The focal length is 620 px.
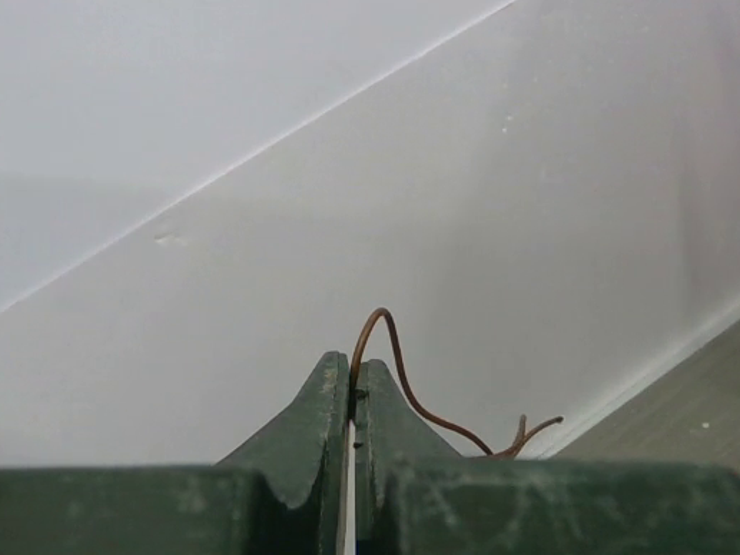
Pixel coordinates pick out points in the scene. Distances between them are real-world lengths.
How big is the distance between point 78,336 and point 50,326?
28mm

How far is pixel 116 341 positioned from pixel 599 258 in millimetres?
615

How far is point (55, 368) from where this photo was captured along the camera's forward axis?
0.629m

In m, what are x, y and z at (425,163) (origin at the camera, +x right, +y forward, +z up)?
(0.063, 0.708, 0.129)

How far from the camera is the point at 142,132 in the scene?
59.4 cm

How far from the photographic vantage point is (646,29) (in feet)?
2.479

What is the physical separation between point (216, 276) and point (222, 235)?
4.6cm

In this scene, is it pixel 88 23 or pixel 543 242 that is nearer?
pixel 88 23

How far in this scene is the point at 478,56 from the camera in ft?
2.266

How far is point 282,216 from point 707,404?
2.070ft

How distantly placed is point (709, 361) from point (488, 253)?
0.398 m

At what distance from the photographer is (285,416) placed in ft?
0.340

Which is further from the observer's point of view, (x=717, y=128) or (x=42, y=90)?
(x=717, y=128)

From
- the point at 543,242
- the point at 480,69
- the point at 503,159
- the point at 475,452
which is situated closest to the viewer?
the point at 480,69

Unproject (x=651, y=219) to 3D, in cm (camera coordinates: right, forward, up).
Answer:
(38.5, 85.2, 7.9)

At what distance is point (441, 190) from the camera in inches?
28.55

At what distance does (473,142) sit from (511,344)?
278 mm

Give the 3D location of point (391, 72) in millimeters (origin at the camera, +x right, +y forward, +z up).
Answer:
(23, 662, 218)

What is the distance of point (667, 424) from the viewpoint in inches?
33.45

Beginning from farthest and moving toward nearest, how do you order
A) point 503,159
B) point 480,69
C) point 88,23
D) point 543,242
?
1. point 543,242
2. point 503,159
3. point 480,69
4. point 88,23

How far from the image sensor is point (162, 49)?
1.901ft

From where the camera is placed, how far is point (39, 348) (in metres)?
0.618

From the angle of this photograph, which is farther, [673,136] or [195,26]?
[673,136]
